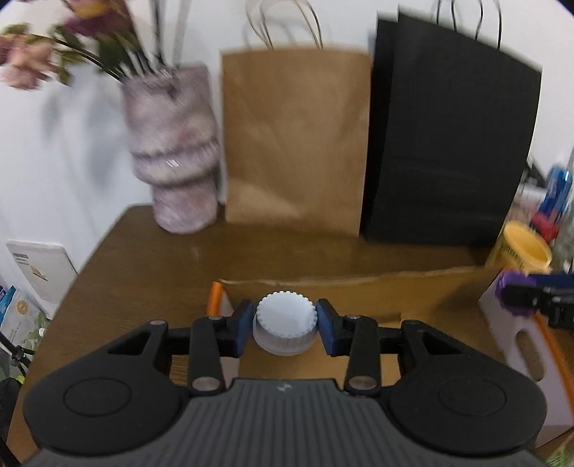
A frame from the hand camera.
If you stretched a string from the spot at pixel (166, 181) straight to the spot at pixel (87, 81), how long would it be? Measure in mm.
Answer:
300
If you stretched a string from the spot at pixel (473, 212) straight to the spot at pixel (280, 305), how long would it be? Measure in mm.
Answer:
355
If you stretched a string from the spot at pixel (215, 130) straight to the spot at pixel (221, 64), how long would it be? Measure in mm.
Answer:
100
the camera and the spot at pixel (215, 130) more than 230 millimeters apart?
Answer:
yes
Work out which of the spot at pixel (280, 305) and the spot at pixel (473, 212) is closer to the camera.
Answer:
spot at pixel (280, 305)
